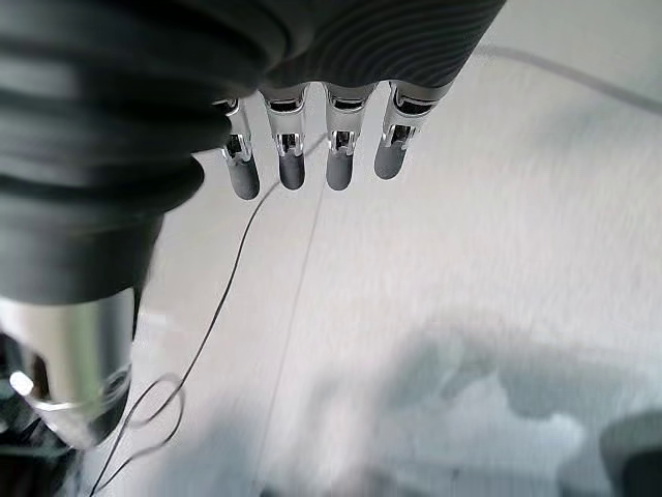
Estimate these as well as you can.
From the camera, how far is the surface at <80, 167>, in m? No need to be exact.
0.04
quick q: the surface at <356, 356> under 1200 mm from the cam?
Yes
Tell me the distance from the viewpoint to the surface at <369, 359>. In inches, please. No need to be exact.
22
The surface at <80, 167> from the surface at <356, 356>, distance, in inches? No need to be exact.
23
